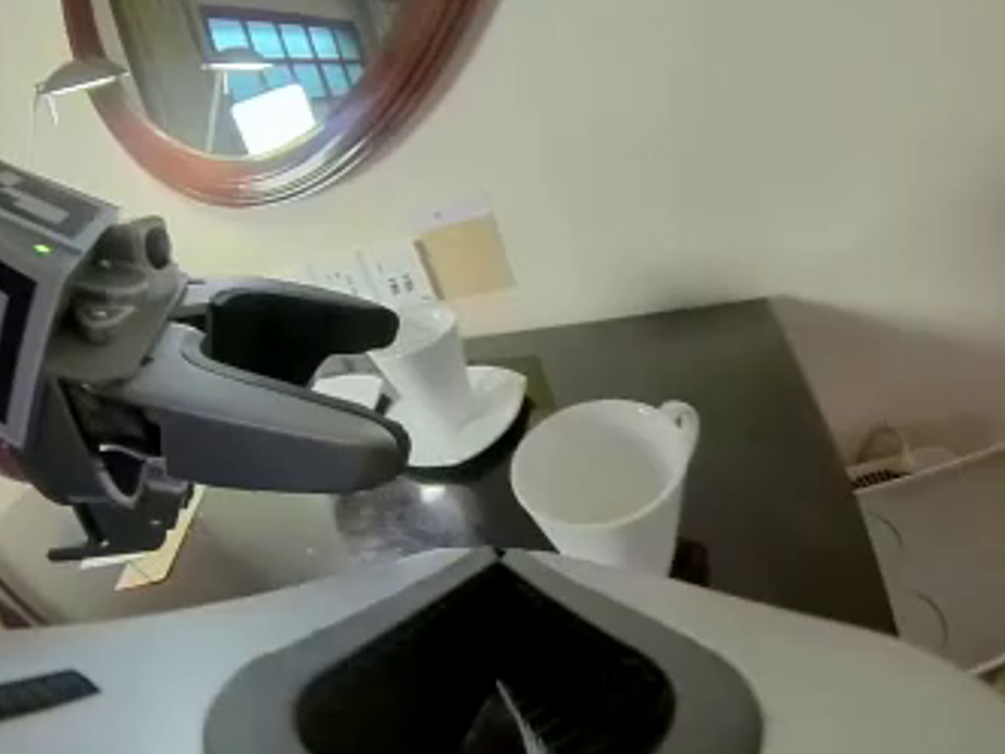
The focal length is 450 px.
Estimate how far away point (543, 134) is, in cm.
46.1
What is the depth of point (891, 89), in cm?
33.3
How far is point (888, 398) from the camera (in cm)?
46.7
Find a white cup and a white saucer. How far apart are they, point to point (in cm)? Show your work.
White cup: pixel (422, 361), depth ≈ 36.5 cm
White saucer: pixel (497, 389), depth ≈ 44.0 cm
Difference across the image ≈ 7.0 cm
Depth difference = 44.0 − 36.5 = 7.5 cm
Distance = √(difference across the image² + depth difference²) = √(7.0² + 7.5²) = 10.3 cm
